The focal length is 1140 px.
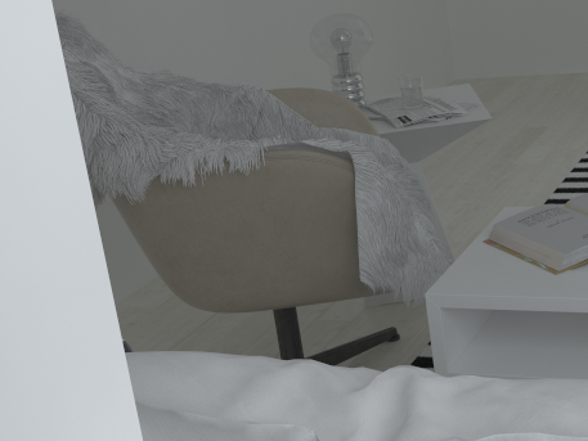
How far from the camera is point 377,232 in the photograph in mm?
2246

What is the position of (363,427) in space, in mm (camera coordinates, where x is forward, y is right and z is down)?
(709, 43, 128)

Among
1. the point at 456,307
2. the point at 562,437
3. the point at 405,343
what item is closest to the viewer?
the point at 562,437

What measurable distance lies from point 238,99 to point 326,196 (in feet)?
2.09

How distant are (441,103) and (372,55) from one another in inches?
87.3

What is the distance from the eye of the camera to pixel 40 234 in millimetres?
325

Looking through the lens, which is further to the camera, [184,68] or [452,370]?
[184,68]

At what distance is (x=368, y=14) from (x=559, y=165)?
4.48ft

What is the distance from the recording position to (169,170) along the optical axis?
7.35ft

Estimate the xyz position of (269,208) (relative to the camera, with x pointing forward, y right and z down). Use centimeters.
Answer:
(228, -5, -2)

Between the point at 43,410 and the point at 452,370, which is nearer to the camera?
the point at 43,410

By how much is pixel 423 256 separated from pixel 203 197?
1.52 ft

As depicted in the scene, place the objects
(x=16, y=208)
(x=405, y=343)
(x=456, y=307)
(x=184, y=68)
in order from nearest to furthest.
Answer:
(x=16, y=208)
(x=456, y=307)
(x=405, y=343)
(x=184, y=68)

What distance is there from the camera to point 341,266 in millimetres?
2367

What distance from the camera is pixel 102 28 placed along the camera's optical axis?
3.50 meters

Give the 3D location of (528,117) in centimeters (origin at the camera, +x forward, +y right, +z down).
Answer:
(514, 107, -47)

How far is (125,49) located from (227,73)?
1.99 feet

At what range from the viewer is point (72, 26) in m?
2.54

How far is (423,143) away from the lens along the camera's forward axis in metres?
3.04

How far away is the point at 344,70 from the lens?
323 cm

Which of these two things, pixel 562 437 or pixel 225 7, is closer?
pixel 562 437

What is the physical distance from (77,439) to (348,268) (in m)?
2.04

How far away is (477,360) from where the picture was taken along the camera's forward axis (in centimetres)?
188
